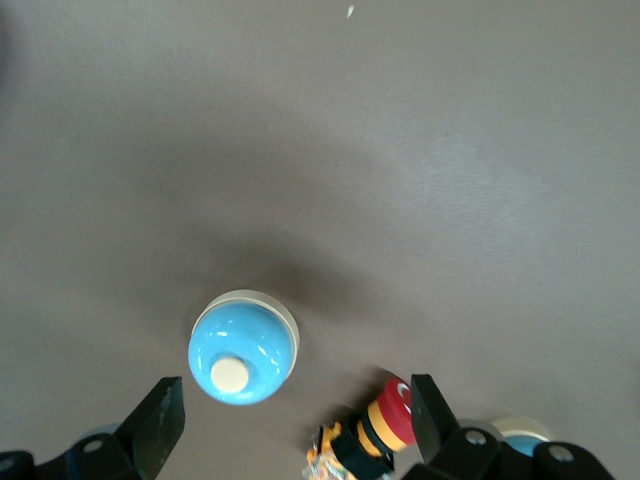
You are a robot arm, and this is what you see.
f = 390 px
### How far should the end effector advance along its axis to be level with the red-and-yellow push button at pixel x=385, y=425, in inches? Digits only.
1.8

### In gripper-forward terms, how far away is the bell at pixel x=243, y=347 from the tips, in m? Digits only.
0.039

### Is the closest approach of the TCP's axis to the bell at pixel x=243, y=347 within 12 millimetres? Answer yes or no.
no

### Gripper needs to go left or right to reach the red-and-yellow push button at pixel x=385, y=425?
right

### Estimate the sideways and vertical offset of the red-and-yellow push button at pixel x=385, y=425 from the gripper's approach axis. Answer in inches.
right 1.8, down 1.9

